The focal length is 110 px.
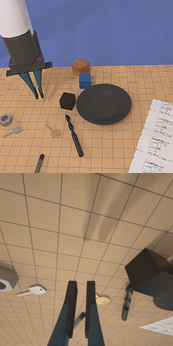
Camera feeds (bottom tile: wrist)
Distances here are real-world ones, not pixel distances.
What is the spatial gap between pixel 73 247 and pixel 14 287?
127 mm

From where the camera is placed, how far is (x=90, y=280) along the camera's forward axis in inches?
6.27

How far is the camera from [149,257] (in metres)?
0.11

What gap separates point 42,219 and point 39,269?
0.07 metres

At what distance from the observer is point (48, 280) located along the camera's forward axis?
16.1 cm

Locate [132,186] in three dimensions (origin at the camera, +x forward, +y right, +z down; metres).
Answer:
(0.080, 0.036, -0.056)

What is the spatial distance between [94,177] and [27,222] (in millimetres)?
70

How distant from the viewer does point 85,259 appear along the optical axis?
0.428ft

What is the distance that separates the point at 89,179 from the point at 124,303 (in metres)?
0.21

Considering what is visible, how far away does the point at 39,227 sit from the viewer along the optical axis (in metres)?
0.10

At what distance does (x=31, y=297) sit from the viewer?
19.2cm

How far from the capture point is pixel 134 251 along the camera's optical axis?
12.2 cm

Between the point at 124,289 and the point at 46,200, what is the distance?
164 mm

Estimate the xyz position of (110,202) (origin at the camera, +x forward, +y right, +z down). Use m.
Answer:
(0.088, 0.020, -0.047)

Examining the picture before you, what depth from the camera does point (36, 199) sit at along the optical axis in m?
0.09

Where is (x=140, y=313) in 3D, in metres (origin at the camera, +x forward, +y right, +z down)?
(0.247, 0.129, 0.129)

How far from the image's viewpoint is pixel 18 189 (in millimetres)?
83
